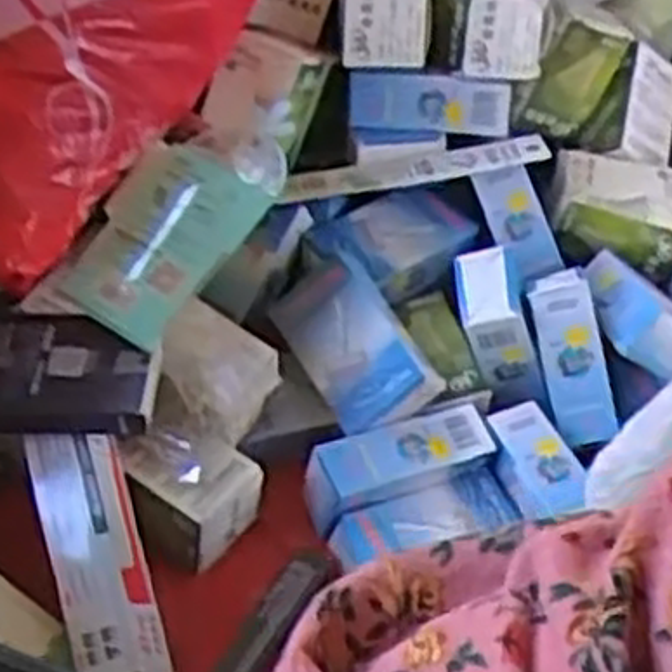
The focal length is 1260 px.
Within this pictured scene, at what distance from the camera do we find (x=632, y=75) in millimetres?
834

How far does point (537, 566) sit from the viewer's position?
0.897ft

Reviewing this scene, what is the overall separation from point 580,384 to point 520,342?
4.3 cm

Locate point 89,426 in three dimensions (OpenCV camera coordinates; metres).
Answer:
(-0.123, 0.045, 0.623)

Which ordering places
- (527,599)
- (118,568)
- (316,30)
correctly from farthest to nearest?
1. (316,30)
2. (118,568)
3. (527,599)

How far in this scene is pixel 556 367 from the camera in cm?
73.2

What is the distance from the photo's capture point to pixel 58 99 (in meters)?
0.628

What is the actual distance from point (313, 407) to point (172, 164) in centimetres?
16.6

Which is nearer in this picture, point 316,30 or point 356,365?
point 356,365

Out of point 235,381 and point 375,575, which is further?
point 235,381

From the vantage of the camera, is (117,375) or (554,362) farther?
(554,362)

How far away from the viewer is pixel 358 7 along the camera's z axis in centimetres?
75.3

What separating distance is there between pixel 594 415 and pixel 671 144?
226 mm

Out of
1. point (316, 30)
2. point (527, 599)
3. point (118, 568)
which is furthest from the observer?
point (316, 30)

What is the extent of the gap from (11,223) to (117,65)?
99 mm

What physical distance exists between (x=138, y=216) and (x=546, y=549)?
1.424 ft

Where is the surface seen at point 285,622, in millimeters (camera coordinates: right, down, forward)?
(-26, 149, 648)

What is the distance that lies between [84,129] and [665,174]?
1.283 feet

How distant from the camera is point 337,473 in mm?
682

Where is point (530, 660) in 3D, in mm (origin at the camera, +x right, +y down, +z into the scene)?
(41, 68, 262)

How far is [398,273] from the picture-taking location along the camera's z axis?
2.543ft

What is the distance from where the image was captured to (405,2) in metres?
0.746

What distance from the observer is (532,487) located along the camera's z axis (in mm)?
711
